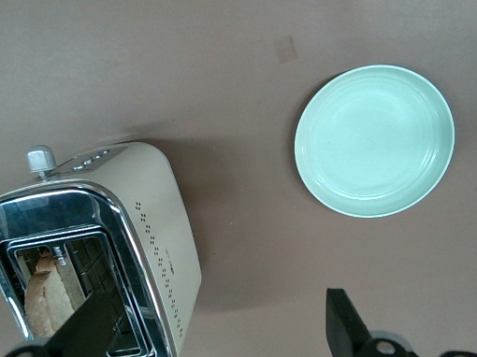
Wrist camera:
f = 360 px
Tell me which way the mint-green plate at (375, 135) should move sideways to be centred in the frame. Left.
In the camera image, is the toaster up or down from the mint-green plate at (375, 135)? Down.
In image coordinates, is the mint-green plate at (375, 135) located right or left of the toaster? Right.
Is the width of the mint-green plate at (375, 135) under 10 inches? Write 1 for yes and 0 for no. 1
